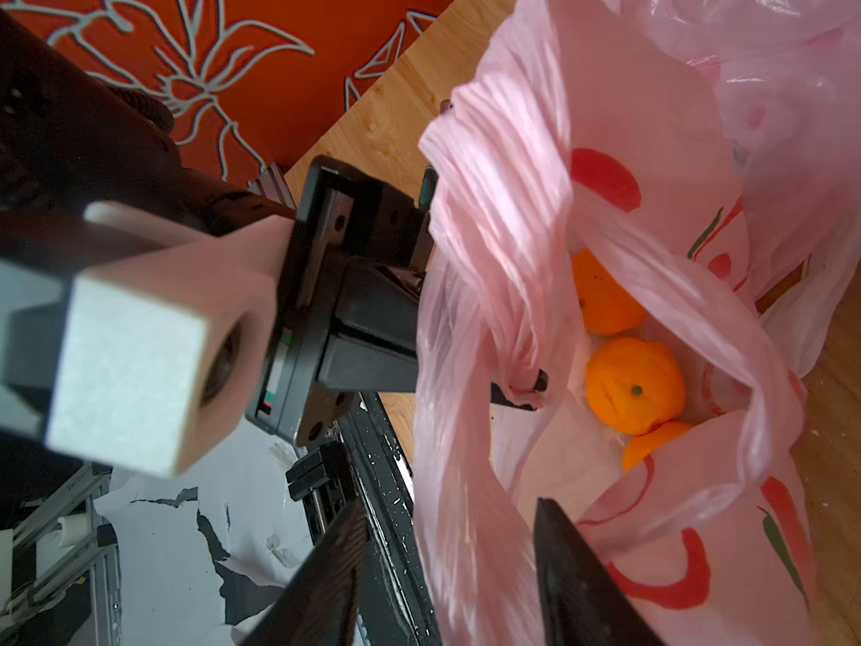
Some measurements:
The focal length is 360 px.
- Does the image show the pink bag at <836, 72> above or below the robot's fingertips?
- above
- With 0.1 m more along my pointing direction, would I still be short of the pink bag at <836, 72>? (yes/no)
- yes
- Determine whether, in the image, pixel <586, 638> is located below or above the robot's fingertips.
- below
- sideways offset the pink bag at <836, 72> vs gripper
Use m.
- right: 0.310 m
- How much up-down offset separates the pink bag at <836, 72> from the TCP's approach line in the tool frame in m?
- up: 0.121 m
